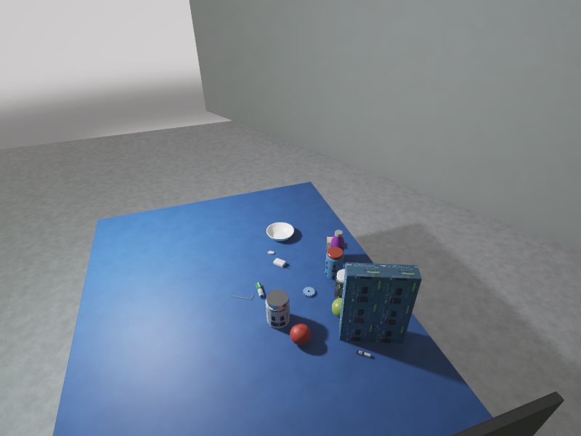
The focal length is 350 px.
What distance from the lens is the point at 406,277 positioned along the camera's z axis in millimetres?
962

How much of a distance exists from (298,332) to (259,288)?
272mm

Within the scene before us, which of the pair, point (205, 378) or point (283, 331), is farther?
point (283, 331)

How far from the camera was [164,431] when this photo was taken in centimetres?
92.4

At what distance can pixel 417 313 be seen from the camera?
7.761 feet

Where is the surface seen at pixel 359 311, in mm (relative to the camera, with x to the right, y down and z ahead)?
(211, 284, 1055)

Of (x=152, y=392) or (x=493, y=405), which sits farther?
(x=493, y=405)

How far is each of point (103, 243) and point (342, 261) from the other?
3.531 feet

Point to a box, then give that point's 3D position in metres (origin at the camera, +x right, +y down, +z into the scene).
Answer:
(378,301), at (0.259, 0.248, 1.025)

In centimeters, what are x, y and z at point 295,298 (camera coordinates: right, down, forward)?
(2.0, 29.9, 129.3)

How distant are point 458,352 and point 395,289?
148.4cm

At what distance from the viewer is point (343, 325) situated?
1098mm

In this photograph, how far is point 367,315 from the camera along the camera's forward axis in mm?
1064

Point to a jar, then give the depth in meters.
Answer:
(333, 261), 1.310 meters

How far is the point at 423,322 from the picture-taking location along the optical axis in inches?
90.82

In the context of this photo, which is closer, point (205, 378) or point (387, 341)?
point (205, 378)

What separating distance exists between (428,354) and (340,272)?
38.0cm

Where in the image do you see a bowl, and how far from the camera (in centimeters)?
(279, 231), 161.8 centimeters

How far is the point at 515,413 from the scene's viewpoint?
71.8 cm

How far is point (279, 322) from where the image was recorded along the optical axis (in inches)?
45.65
